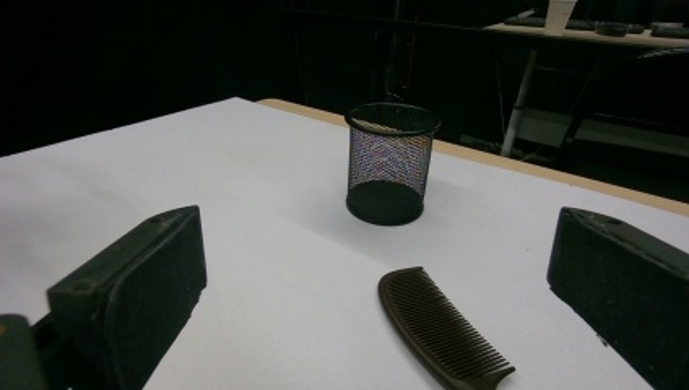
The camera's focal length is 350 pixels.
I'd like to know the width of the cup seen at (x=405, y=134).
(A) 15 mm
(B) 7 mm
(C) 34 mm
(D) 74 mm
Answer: D
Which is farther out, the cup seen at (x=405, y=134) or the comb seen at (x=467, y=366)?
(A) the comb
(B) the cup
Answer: B
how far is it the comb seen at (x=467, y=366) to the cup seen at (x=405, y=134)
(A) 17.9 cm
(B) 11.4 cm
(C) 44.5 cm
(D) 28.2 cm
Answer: A
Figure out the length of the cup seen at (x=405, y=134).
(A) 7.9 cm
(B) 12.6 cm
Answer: B
